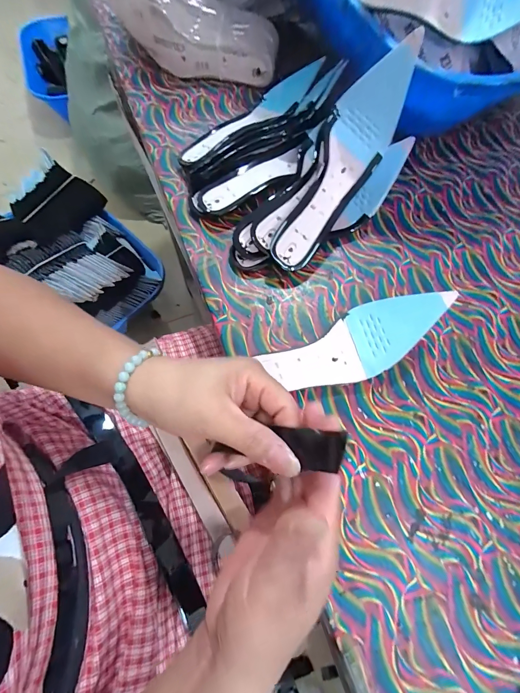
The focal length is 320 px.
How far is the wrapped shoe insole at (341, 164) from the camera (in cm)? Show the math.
Endpoints: (421, 27), (276, 263)
Physical size ≈ 31.8 cm
Apparent size = √((421 − 276)² + (263 − 27)²) = 277 px
Depth = focal length × physical size / apparent size = 320 × 31.8 / 277 = 36.7 cm
